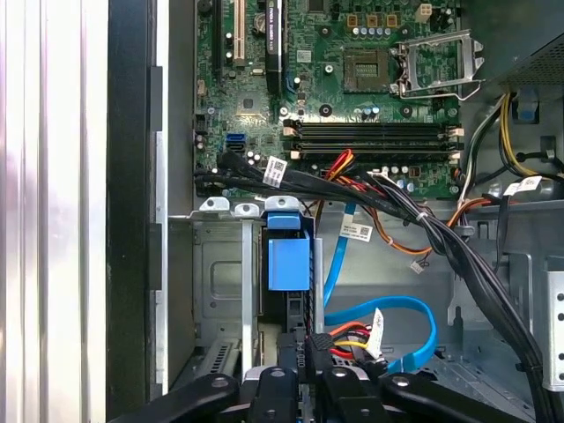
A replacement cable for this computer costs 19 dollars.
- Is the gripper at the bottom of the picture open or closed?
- The gripper looks closed, with its black fingers together near the middle.
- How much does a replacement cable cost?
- 19 dollars
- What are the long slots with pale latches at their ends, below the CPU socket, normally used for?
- They are normally used to hold a computer's memory modules.
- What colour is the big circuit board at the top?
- The circuit board is green.
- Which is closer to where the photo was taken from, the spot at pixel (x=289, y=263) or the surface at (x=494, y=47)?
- the spot at pixel (x=289, y=263)
